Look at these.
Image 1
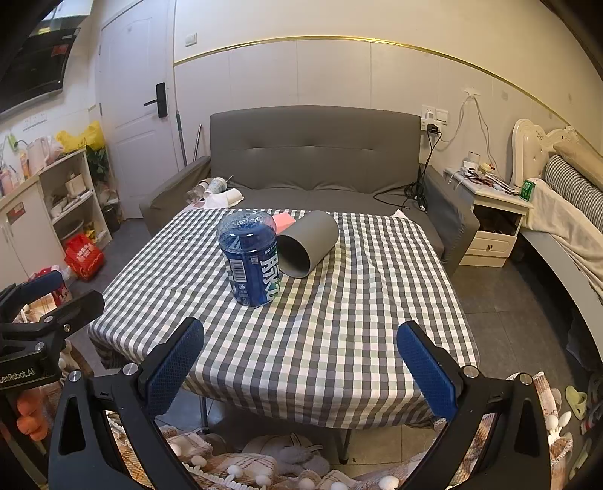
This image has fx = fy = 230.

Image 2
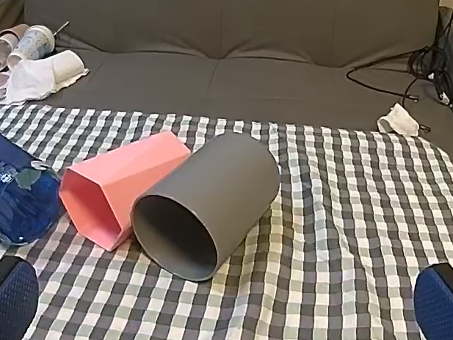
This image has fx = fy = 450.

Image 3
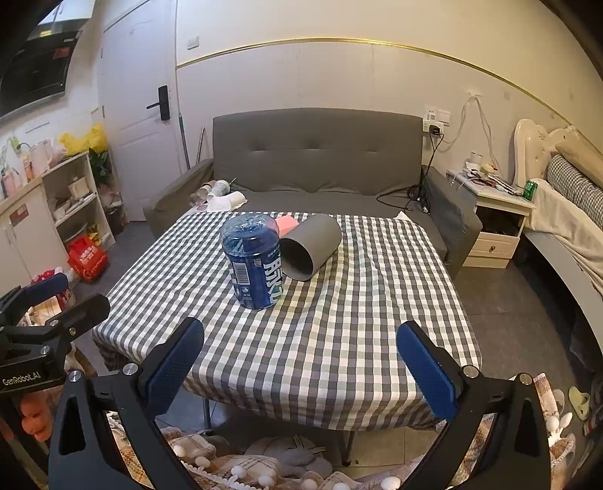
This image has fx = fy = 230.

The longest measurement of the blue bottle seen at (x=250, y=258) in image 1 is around 12.4 centimetres.
